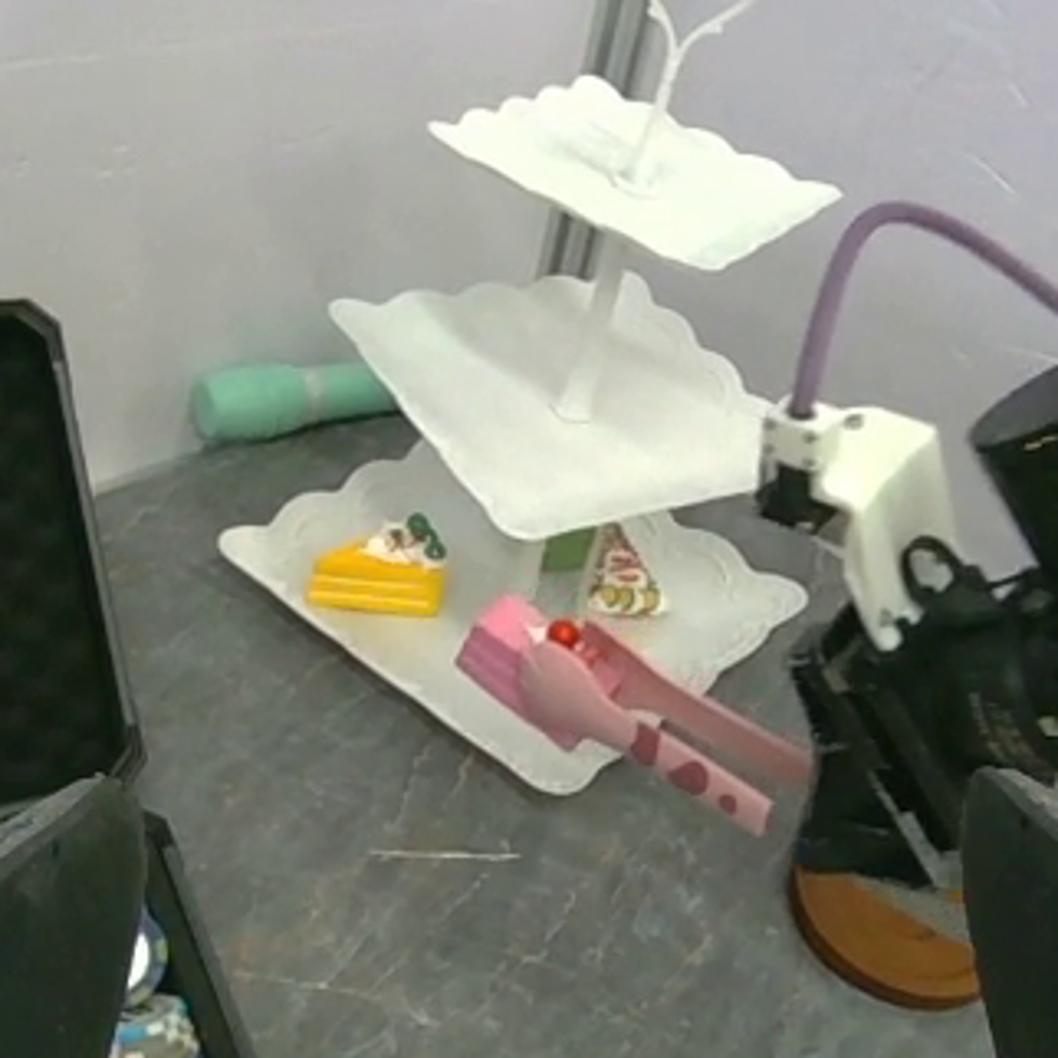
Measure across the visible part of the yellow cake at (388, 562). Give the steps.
True span ≈ 6.6 cm
Opposite edges: (322, 557), (446, 567)
Span in pixels = √((446 − 322)² + (567 − 557)²) = 124 px
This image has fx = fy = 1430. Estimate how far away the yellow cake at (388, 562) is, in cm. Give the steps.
Distance from the camera = focal length × true span / span in pixels = 1430 × 6.6 / 124 = 76.1 cm
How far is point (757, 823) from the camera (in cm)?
56.3
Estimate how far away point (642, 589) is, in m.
0.776
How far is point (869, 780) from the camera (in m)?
0.490
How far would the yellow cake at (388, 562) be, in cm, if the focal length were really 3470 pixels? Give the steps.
Distance from the camera = focal length × true span / span in pixels = 3470 × 6.6 / 124 = 184.7 cm
